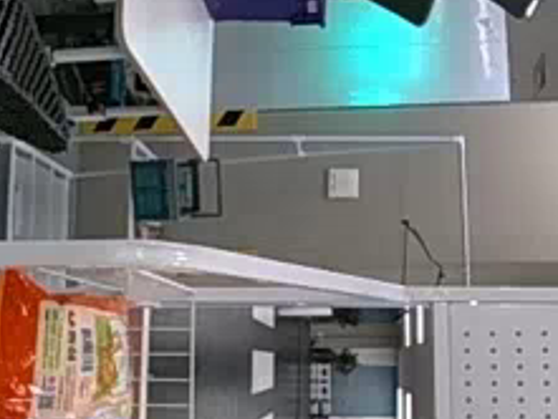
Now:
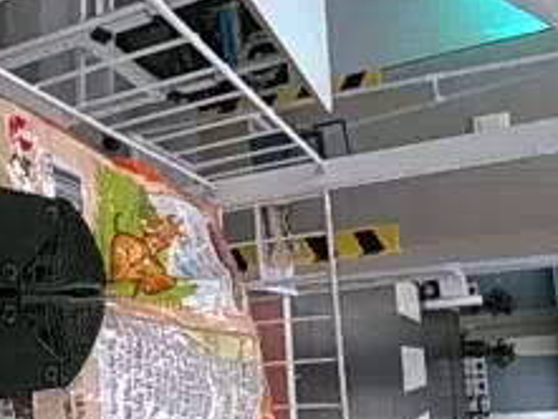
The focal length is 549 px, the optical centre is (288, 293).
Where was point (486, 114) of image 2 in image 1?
[340, 168]
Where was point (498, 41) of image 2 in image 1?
[359, 107]
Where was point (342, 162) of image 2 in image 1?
[204, 291]
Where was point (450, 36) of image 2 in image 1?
[319, 95]
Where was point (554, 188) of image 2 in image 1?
[386, 239]
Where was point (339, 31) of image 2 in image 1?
[224, 69]
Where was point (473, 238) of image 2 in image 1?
hidden
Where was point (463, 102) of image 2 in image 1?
[321, 160]
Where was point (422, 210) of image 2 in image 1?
[279, 243]
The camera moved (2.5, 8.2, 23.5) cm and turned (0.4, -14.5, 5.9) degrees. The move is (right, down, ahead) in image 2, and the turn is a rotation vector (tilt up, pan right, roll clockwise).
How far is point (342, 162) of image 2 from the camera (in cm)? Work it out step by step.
In image 1: (204, 291)
Lens distortion: small
Corrected for the turn = (204, 291) rotated by (-0.4, 14.5, -5.9) degrees = (344, 296)
Shift in y = 296 - 162 = 134 px
Pixels from centre = 296 - 293 = 3 px
Depth = (focal length * move down - pixels from centre * move ahead) / shift = (549 * 8.2 - 3 * 23.5) / 134 = (4501.8 - 70.5) / 134 = 4431.3 / 134 = 33.1 cm
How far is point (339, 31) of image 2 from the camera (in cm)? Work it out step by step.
In image 1: (224, 69)
Lens distortion: small
Corrected for the turn = (224, 69) rotated by (-0.4, 14.5, -5.9) degrees = (341, 75)
Shift in y = 75 - 31 = 44 px
Pixels from centre = 75 - 293 = -218 px
Depth = (focal length * move down - pixels from centre * move ahead) / shift = (549 * 8.2 - (-218) * 23.5) / 44 = (4501.8 - (-5123)) / 44 = 9624.8 / 44 = 218.7 cm
